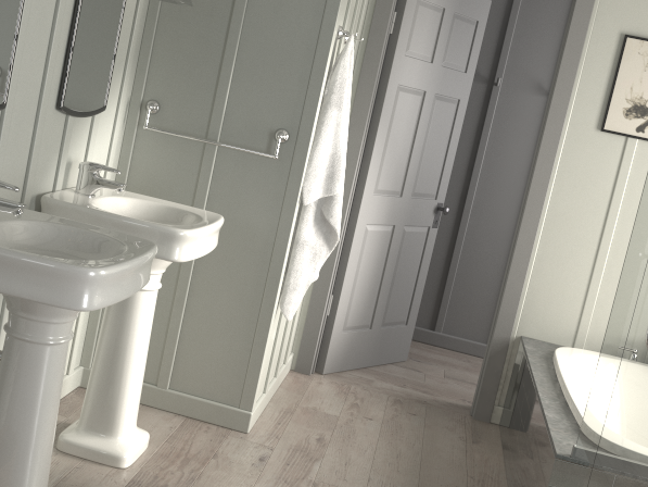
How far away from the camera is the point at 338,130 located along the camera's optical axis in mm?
3869

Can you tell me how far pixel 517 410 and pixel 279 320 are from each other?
113 cm

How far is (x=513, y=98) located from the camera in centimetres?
592

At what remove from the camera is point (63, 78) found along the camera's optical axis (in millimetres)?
3115

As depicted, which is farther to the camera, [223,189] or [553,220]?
[553,220]

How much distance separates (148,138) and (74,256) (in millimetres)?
1235

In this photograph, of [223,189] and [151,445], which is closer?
[151,445]

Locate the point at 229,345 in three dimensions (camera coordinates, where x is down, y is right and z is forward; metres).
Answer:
(0.41, -0.39, 3.93)

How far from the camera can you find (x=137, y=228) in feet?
10.1

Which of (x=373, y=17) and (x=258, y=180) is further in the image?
(x=373, y=17)

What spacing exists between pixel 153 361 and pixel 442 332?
8.62ft

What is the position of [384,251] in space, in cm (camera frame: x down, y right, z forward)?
(4, 32, 515)

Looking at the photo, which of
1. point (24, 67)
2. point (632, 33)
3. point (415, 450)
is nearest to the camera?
point (24, 67)

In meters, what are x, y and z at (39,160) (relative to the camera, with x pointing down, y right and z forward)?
(-0.27, -0.94, 3.11)

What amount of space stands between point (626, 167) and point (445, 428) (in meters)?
1.50

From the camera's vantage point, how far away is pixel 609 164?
15.2 ft

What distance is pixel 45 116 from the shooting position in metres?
3.04

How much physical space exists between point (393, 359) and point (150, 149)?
2.23 m

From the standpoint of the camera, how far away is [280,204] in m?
3.83

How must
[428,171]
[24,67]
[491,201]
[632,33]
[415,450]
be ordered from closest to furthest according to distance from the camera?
[24,67] < [415,450] < [632,33] < [428,171] < [491,201]

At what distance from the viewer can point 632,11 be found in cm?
453

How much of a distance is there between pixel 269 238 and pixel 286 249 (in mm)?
79

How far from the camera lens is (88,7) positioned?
3.16 meters
